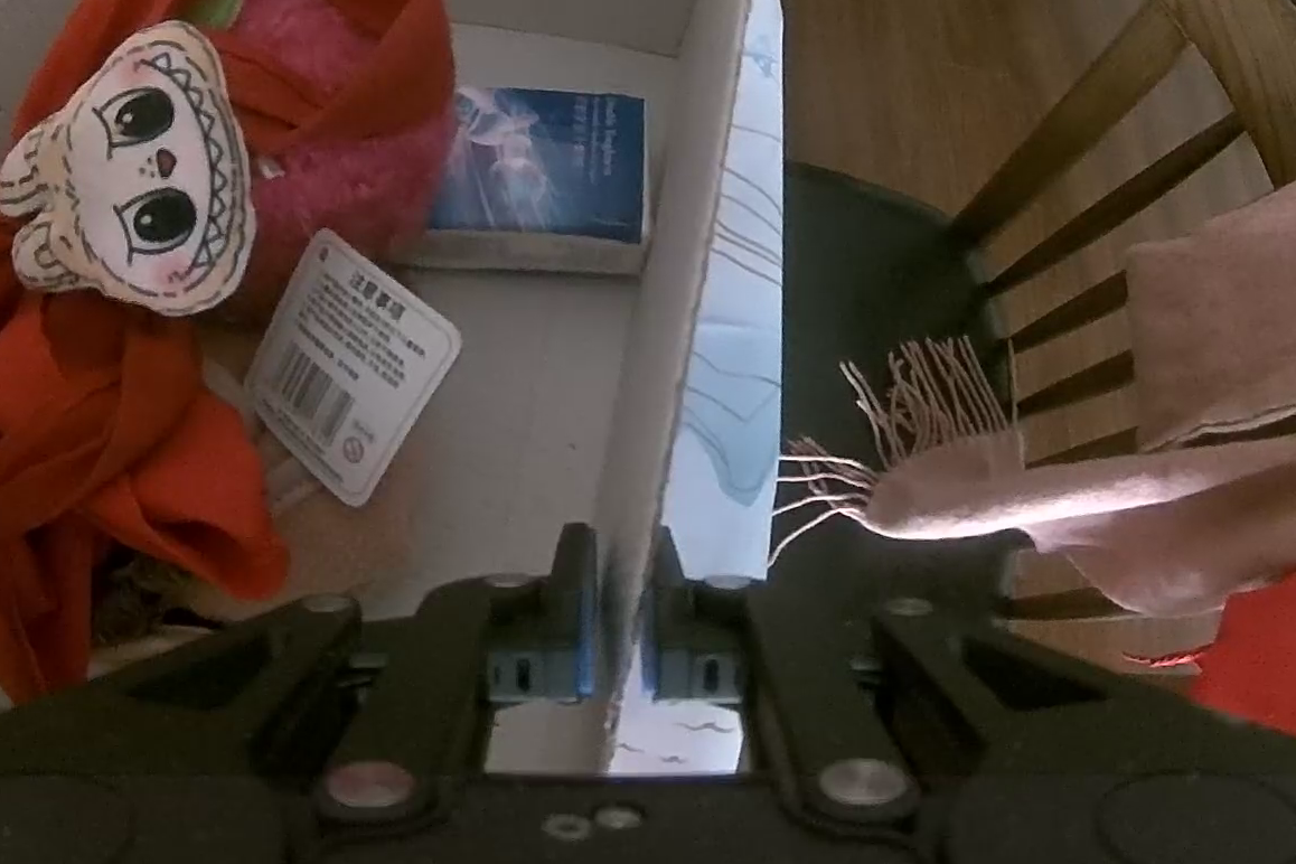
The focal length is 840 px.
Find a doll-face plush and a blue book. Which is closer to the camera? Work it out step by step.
Doll-face plush: pixel (134, 177), depth: about 12.2 cm
Blue book: pixel (551, 168), depth: about 22.6 cm
Compare the depths: 12.2 < 22.6
Closer: doll-face plush
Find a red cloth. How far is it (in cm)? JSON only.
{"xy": [22, 413], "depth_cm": 12.7}
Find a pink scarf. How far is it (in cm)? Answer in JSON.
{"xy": [1286, 393], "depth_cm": 31.2}
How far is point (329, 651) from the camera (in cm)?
7.5
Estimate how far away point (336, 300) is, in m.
0.167
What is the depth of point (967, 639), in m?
0.076
